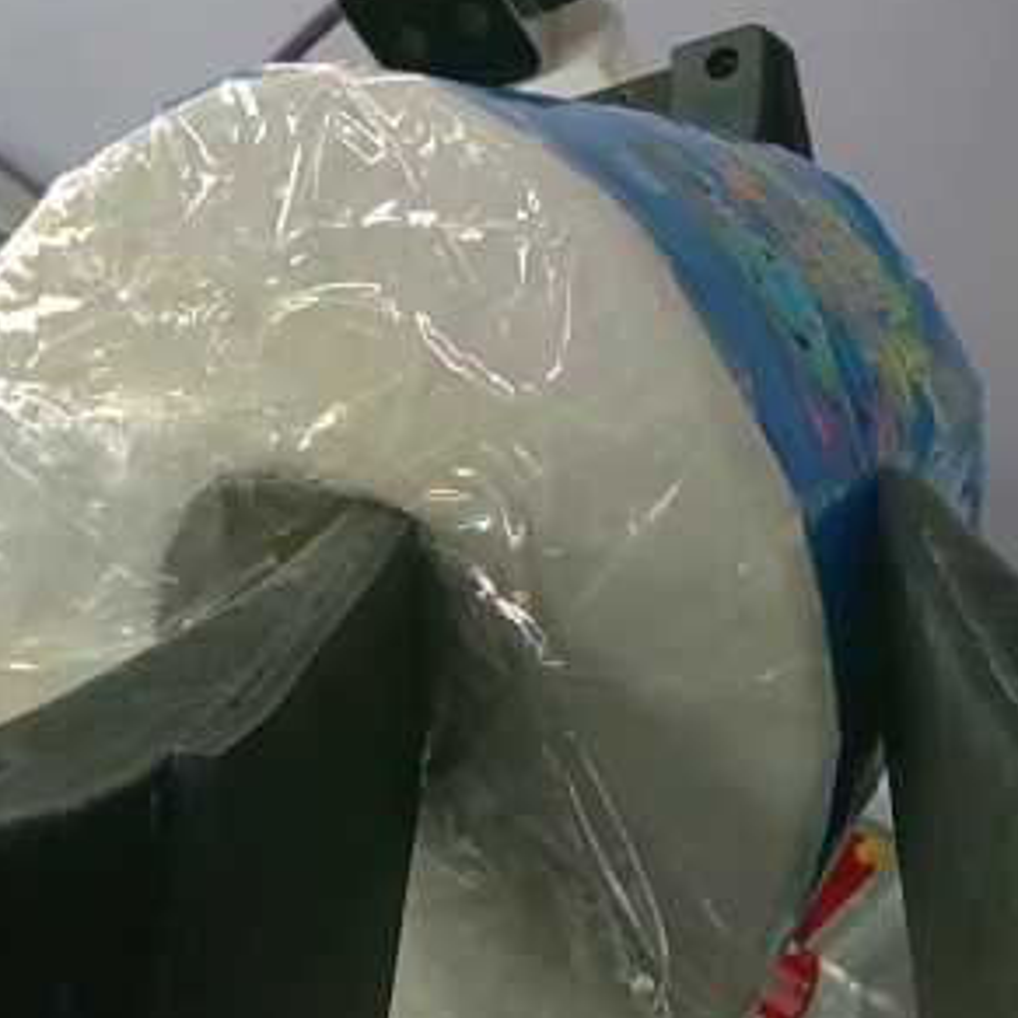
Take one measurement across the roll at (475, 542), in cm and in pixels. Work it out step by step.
Actual size ≈ 9.9 cm
Edges: (59, 182), (829, 849)
Apparent size = √((829 - 59)² + (849 - 182)²) = 1019 px
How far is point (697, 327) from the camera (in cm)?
11.9
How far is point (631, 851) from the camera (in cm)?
12.0
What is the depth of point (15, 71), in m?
0.854
